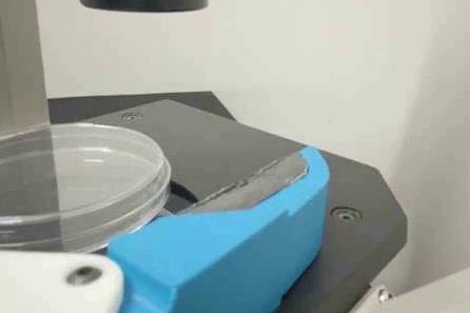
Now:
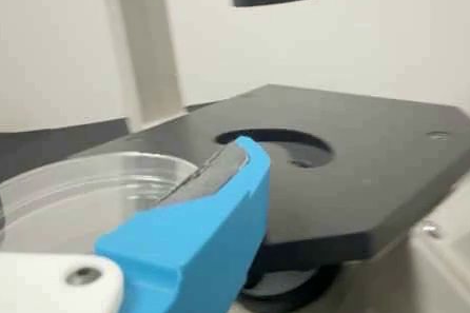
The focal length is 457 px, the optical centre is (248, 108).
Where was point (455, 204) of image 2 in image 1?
out of view
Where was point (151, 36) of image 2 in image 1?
[4, 25]
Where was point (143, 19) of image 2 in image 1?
out of view
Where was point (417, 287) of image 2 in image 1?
out of view
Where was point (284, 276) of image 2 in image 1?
out of view
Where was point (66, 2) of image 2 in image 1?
out of view
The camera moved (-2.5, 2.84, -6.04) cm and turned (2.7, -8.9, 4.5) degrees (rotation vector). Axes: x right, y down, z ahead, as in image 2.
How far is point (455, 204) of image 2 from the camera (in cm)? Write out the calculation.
Match in image 1: out of view, so can't triangulate
Depth by eye ≈ 17.8 cm
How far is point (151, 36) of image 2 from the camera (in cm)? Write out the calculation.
Match in image 1: (4, 25)
Lens distortion: small
Without the rotation = (4, 25) rotated by (-2.7, 8.9, -4.5) degrees = (86, 67)
Parallax in x = 86 − 151 = -65 px
Pixels from centre = 86 − 248 = -162 px
Depth = (focal length × move right − pixels from centre × move ahead) / parallax = (457 × (-2.5) − (-162) × (-6.04)) / (-65) = (-1142.5 − 978.48) / (-65) = -2120.98 / (-65) = 32.6 cm
